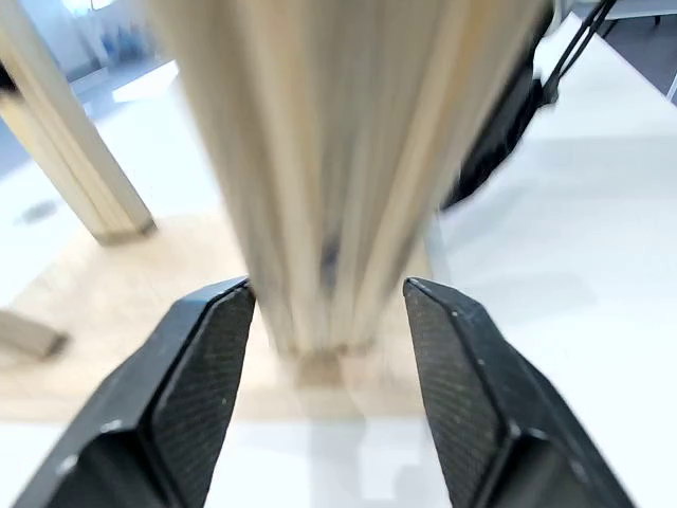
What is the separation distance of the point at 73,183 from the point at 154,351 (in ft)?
0.703

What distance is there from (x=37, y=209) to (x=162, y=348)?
36.8cm

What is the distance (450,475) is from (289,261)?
2.41 inches

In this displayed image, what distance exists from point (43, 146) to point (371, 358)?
0.226 meters

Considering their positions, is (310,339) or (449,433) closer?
(449,433)

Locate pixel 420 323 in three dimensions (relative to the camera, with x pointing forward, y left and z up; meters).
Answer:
(0.081, -0.021, -0.013)

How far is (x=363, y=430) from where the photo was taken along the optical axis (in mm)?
126

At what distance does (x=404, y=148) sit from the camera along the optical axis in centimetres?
6.5

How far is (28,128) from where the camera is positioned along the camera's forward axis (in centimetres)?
18.1

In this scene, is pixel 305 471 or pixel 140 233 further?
pixel 140 233

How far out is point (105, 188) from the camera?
0.211 meters

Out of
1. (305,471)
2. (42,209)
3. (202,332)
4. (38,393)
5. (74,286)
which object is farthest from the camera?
(42,209)

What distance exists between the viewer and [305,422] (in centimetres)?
13.1

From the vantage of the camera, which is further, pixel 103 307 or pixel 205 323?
pixel 103 307

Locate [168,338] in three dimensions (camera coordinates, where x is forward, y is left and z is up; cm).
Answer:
(6.3, 3.3, -1.3)

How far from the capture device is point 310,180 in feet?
0.216

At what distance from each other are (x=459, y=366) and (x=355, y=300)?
0.165ft

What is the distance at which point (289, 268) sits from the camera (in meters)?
0.089

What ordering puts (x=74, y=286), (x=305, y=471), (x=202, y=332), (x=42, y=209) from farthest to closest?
(x=42, y=209) → (x=74, y=286) → (x=305, y=471) → (x=202, y=332)

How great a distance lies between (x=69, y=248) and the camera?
0.254 meters

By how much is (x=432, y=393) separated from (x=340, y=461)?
0.066 metres

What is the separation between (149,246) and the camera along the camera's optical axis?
239mm

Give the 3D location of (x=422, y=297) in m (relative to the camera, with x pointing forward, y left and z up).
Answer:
(0.080, -0.021, -0.007)
